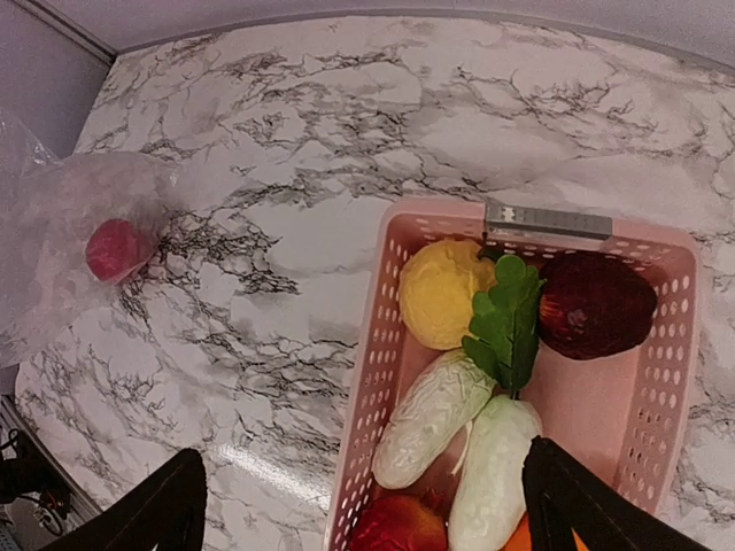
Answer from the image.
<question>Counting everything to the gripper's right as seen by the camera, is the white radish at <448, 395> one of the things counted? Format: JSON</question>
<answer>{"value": "yes"}</answer>
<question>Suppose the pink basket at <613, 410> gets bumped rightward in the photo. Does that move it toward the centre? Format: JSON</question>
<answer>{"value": "no"}</answer>
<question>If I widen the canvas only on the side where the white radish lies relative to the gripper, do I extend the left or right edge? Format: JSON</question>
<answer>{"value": "right"}</answer>
